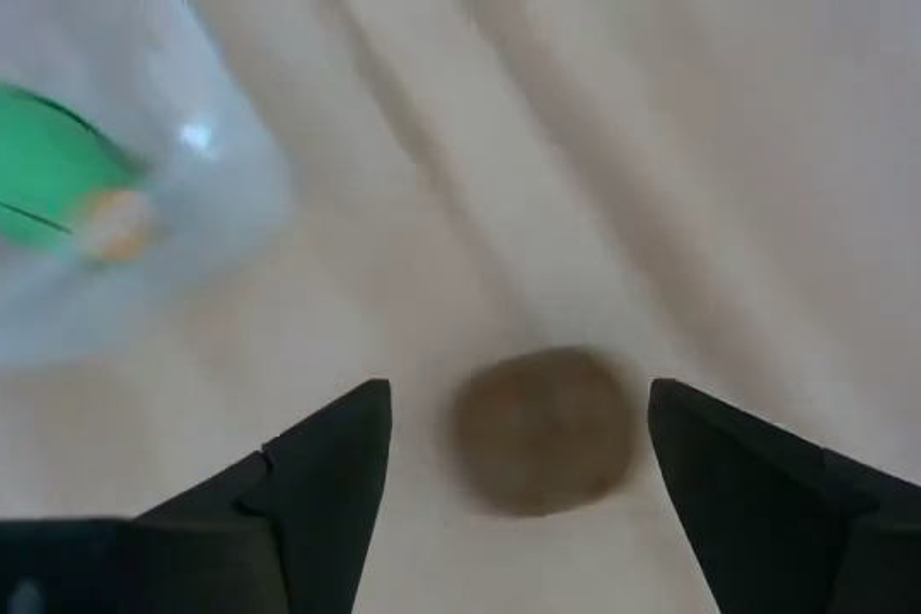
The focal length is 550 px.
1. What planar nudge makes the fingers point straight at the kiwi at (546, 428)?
The gripper is lined up with the kiwi at (546, 428) once it moves 0.5 inches to the right and 1.4 inches down.
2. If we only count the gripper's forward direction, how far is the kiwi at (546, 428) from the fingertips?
Depth-wise, along the approach, the kiwi at (546, 428) lies in front of the fingers by 2.0 inches.
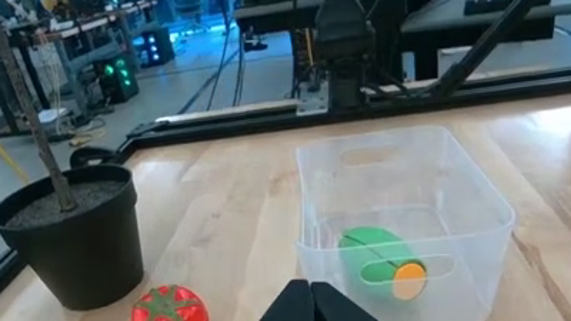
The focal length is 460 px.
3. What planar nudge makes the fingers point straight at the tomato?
The gripper is lined up with the tomato once it moves 3.2 inches to the left and 4.5 inches down.
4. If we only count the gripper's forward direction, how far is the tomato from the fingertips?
Depth-wise, along the approach, the tomato lies in front of the fingers by 7.1 inches.
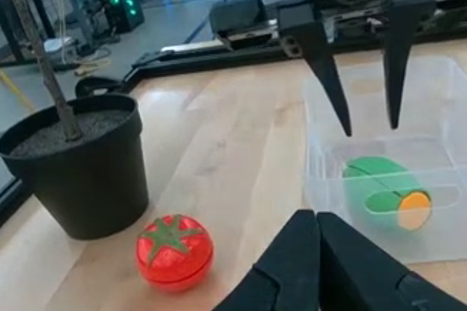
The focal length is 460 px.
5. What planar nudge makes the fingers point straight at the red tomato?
The gripper is lined up with the red tomato once it moves 3.3 inches to the left and 4.5 inches down.
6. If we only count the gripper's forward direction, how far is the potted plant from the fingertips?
Depth-wise, along the approach, the potted plant lies in front of the fingers by 9.4 inches.
